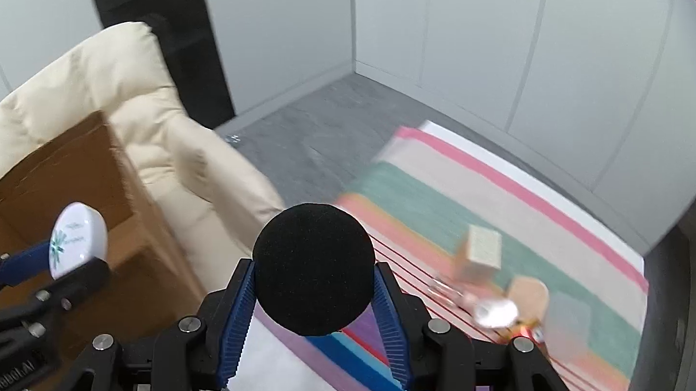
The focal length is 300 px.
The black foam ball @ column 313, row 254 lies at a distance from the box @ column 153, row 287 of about 185 mm.
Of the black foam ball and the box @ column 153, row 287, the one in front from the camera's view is the black foam ball.
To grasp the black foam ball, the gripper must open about 47 mm.
